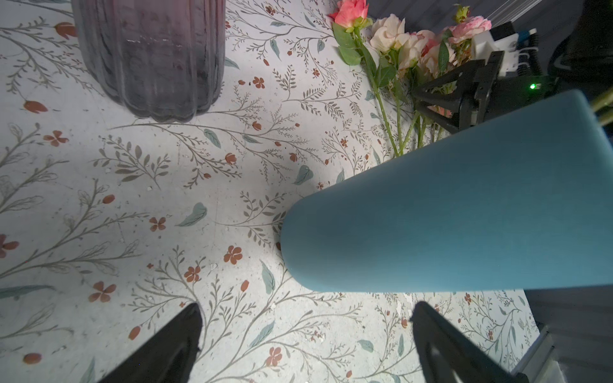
**Question:** Which way, left or right in the image, would the vase at x=152, y=45 be shoved if the pink bloom at x=343, y=18 were pushed straight into it?
**Answer:** left

**Question:** For someone behind the camera facing the same way, is the vase at x=152, y=45 on their left-hand side?
**Answer:** yes

